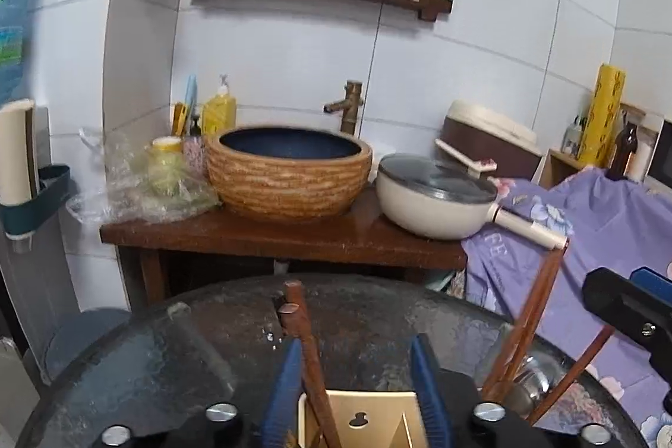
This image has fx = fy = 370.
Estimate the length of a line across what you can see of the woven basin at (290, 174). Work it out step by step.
True size ≈ 35.3 cm
Edges: (205, 168), (368, 179)
Size in pixels = sqrt((368 - 205)^2 + (179 - 168)^2) = 163 px
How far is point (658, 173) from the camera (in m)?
0.770
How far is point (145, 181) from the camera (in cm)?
65.8
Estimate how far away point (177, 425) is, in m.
0.317
